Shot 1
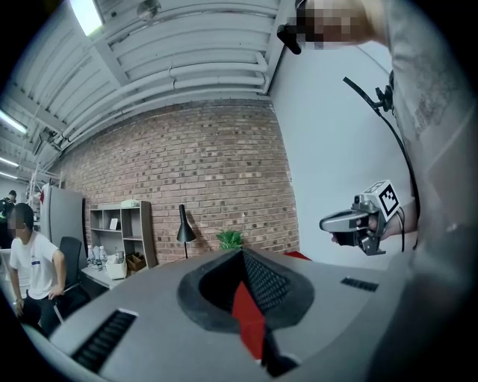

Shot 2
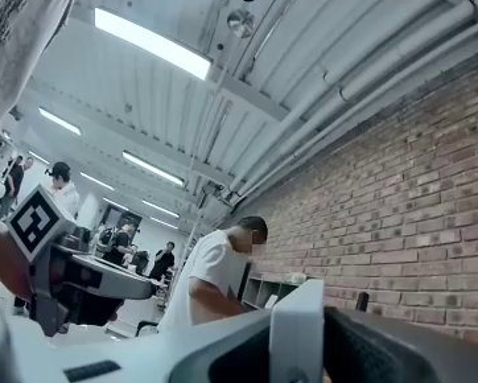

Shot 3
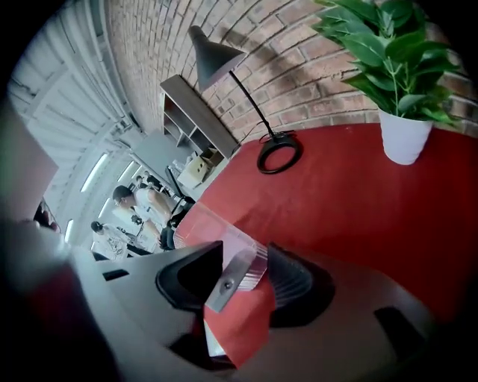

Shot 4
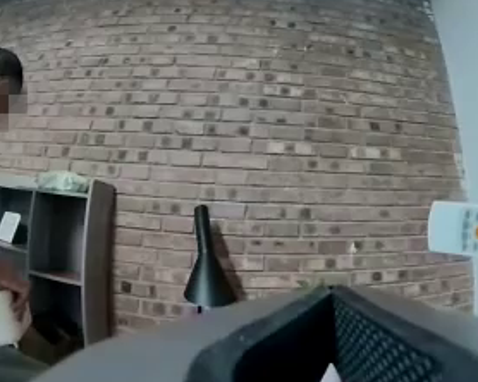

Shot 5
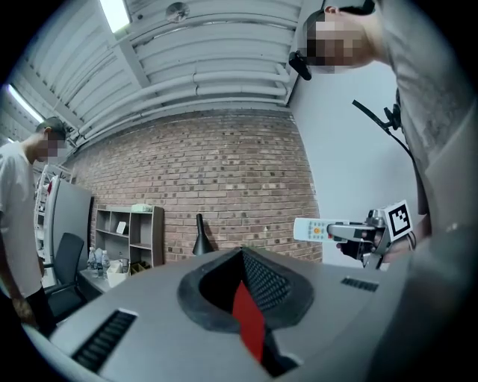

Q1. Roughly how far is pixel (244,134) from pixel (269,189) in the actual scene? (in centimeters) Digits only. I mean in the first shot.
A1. 63.2

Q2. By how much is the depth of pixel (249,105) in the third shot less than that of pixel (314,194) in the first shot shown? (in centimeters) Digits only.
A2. 37.5

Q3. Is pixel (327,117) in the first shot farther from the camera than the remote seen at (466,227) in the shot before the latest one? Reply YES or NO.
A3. YES

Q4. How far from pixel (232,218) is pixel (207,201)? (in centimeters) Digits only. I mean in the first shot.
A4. 27.3

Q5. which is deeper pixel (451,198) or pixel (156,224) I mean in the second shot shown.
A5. pixel (156,224)

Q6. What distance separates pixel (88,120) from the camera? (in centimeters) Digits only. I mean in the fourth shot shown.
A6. 107.9

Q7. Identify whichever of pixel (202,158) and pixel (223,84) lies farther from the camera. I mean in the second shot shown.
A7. pixel (202,158)

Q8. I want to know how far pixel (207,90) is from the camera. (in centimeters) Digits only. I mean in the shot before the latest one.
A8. 102.4

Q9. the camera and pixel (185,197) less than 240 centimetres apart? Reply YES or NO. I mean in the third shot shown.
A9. YES

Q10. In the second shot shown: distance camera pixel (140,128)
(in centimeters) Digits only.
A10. 357.2

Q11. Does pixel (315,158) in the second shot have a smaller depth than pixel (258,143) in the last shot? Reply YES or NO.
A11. NO

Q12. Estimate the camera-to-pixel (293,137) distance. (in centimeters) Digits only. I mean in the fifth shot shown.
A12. 114.7

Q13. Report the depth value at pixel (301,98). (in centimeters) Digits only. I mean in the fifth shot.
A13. 103.0

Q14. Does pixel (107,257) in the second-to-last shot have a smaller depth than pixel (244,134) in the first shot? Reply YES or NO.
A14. YES

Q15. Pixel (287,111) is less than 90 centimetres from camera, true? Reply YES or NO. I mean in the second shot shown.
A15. NO

